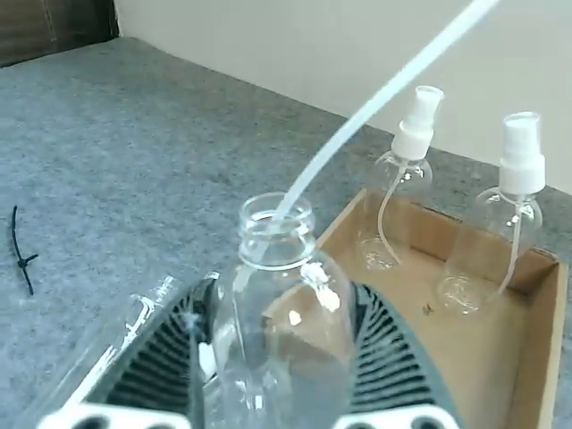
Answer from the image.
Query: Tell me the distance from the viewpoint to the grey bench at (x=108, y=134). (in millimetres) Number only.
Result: 438
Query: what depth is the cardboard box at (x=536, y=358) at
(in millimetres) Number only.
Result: 230
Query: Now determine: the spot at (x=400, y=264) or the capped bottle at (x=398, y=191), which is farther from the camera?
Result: spot at (x=400, y=264)
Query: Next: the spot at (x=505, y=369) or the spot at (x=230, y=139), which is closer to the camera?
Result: spot at (x=505, y=369)
